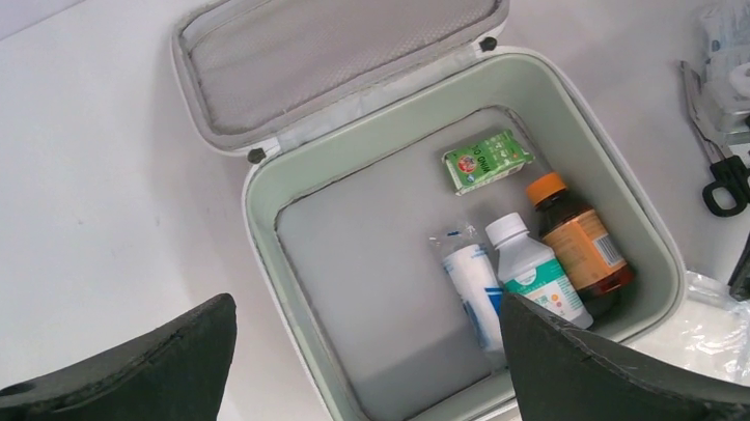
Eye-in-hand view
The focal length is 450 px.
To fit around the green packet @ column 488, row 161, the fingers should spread 3.5 cm.
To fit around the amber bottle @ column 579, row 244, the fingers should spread 4.1 cm.
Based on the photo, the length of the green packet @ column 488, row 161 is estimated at 6.3 cm.
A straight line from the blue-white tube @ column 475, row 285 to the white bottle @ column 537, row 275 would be 4.5 cm long.
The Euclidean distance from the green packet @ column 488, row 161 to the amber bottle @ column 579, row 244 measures 9.7 cm.
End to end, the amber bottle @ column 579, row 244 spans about 10.1 cm.
